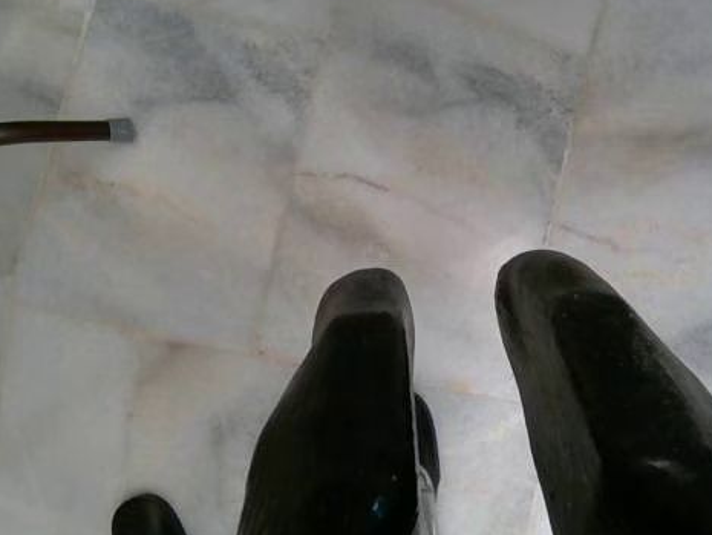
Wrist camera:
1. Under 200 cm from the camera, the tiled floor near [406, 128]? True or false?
true
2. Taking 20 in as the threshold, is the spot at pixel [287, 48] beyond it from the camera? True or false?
true
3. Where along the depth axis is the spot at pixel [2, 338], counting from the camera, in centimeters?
68.0 cm, roughly.
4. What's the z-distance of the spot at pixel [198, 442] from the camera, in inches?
25.5 in.
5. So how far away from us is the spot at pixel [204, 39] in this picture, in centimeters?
70.8 cm from the camera.
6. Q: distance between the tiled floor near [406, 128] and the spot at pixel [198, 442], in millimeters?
401 mm
